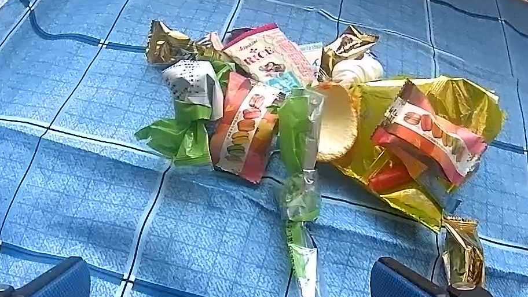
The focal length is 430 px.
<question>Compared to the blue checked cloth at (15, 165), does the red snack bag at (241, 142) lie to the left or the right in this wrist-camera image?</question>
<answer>right</answer>
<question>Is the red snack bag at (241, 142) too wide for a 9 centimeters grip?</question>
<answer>nope</answer>
